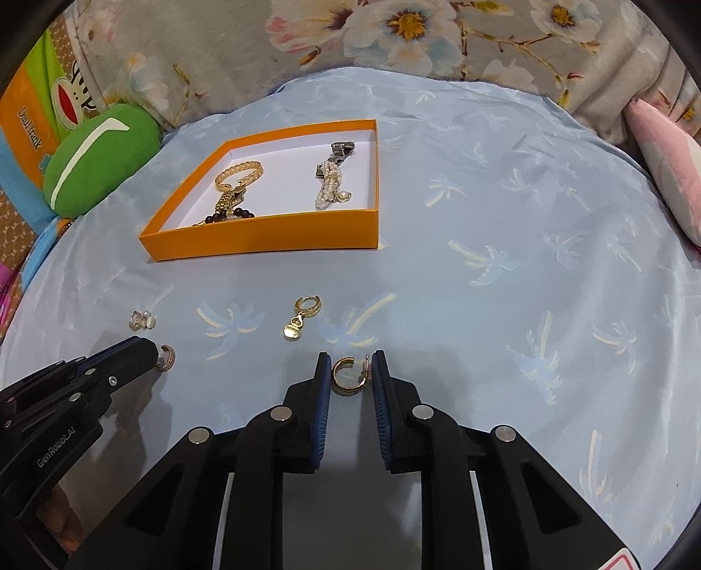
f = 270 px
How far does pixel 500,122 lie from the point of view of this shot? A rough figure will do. 0.29 m.
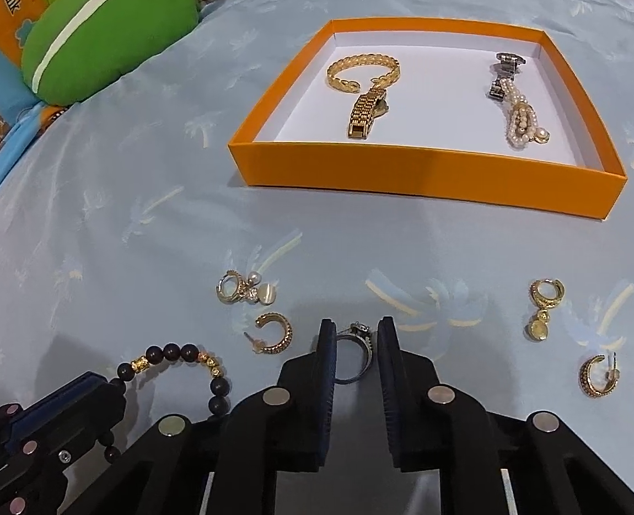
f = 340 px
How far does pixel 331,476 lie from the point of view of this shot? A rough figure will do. 0.11 m.
